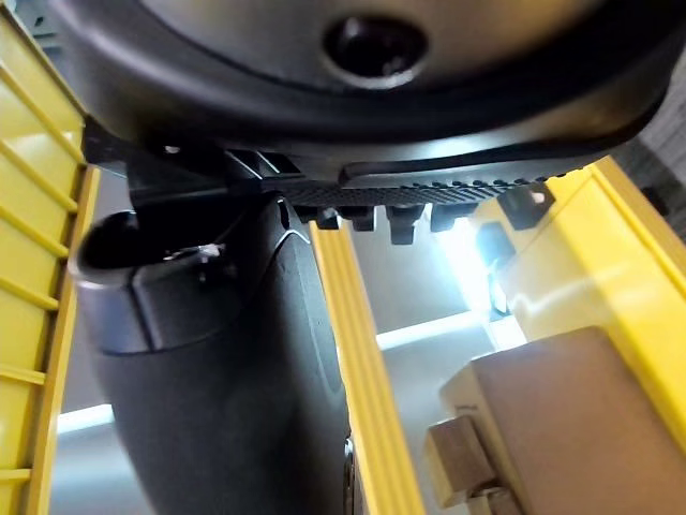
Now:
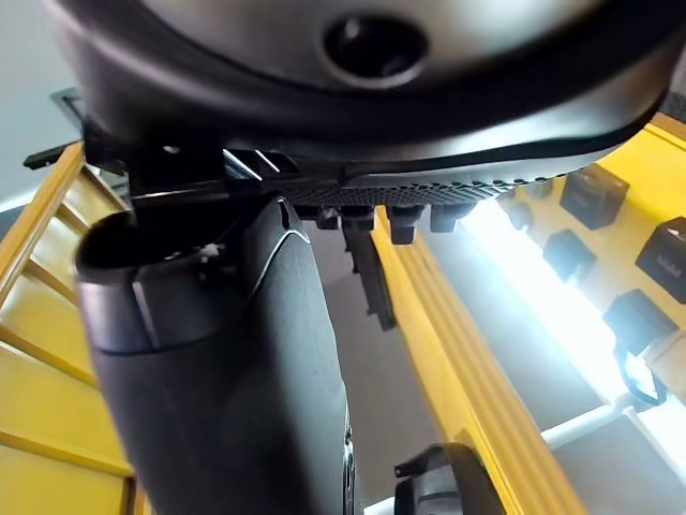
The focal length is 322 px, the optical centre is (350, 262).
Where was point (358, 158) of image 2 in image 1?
on the gripper
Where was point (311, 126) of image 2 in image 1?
on the gripper
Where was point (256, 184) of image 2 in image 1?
on the gripper
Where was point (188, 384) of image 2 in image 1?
on the gripper
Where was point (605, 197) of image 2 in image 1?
hidden
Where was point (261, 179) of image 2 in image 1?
on the gripper
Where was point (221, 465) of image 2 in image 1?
on the gripper
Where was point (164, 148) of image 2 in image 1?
on the gripper
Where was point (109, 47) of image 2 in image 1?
on the gripper
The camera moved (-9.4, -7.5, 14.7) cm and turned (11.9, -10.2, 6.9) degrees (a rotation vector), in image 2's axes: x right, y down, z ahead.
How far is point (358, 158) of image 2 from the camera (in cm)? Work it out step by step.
Same point in image 1: it moves with the camera, so can't triangulate
Depth by eye ≈ 6.0 cm
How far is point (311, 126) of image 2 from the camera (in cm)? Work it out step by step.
Same point in image 1: it moves with the camera, so can't triangulate
Depth by eye ≈ 5.2 cm
